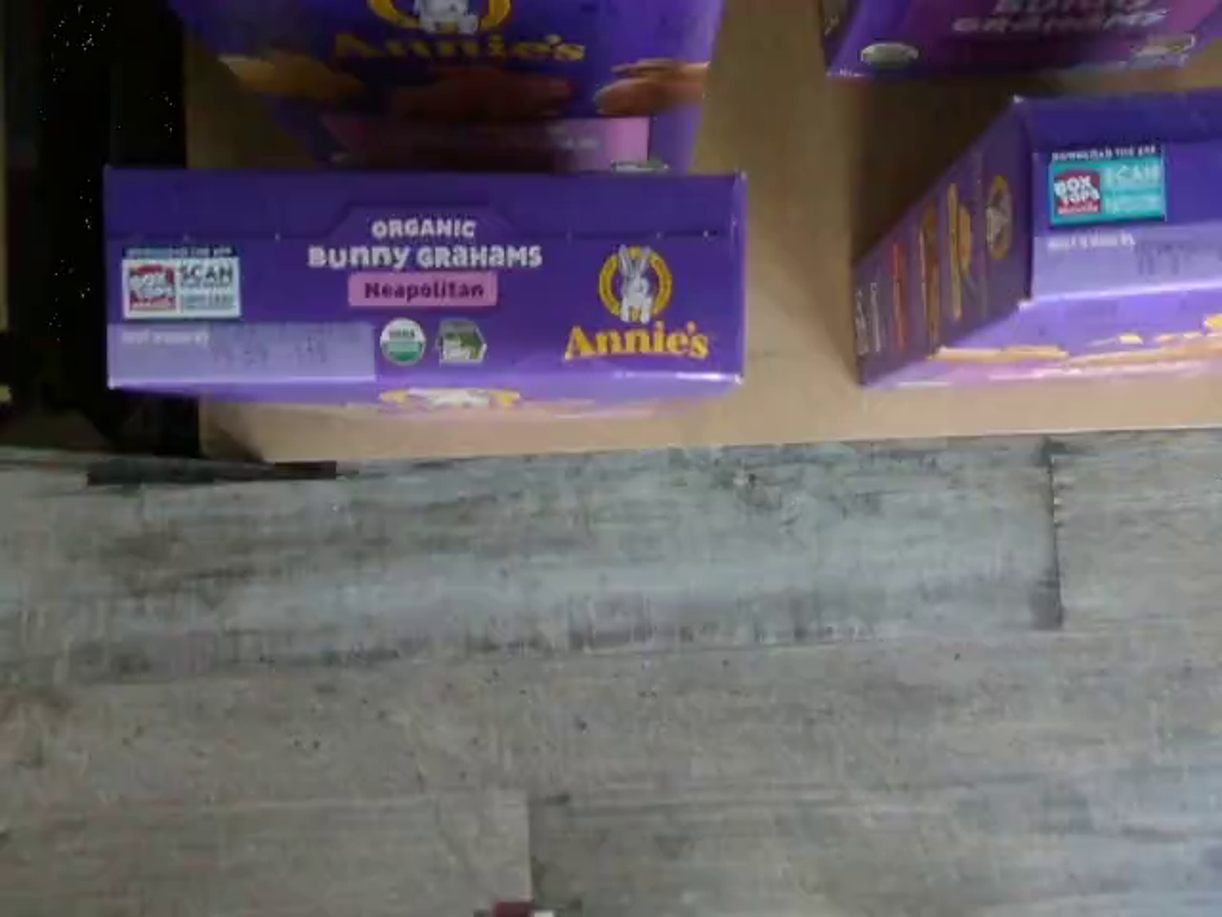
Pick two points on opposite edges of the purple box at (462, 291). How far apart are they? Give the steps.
Actual span: about 13.4 cm
Endpoints: (110, 288), (744, 294)
Span in the image = sqrt((744 - 110)^2 + (294 - 288)^2) = 634 px
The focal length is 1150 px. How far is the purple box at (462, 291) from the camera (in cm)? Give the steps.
Distance from the camera = focal length * actual span / span in the image = 1150 * 13.4 / 634 = 24.3 cm
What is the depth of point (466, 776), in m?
0.514
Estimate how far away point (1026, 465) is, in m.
0.514
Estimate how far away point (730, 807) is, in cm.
51.0
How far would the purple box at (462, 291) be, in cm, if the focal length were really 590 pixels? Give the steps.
Distance from the camera = focal length * actual span / span in the image = 590 * 13.4 / 634 = 12.5 cm
